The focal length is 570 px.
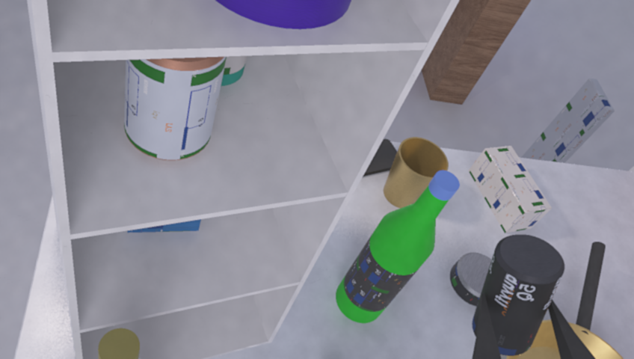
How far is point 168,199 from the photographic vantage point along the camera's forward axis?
46.0 cm

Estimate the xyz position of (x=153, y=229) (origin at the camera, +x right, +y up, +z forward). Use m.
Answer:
(-0.181, -0.056, 0.631)

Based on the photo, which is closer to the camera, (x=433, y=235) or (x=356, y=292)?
(x=433, y=235)

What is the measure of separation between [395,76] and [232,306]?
48.2 centimetres

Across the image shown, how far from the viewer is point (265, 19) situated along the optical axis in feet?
1.135

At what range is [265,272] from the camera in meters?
0.643

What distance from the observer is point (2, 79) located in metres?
2.054

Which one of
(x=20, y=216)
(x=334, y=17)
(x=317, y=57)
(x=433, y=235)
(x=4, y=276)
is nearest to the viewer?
(x=334, y=17)

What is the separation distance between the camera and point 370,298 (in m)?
0.783

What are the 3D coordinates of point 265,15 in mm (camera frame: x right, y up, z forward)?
(-31, 99, 344)

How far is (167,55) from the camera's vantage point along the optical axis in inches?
12.43

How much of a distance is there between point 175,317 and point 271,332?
130mm

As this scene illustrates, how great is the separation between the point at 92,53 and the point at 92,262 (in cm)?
35.4

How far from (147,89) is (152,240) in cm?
25.4

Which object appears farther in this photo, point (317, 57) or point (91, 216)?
point (317, 57)

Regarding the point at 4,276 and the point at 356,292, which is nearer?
the point at 356,292

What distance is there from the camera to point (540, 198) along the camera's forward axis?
3.325ft

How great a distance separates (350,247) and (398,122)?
1657 mm

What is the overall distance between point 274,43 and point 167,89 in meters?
0.113

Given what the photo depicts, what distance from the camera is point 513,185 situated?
39.93 inches

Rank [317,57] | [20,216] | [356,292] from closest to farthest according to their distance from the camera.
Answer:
[317,57] → [356,292] → [20,216]

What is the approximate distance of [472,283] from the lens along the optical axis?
900 millimetres

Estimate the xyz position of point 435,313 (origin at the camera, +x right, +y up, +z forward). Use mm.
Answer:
(185, -208, 889)
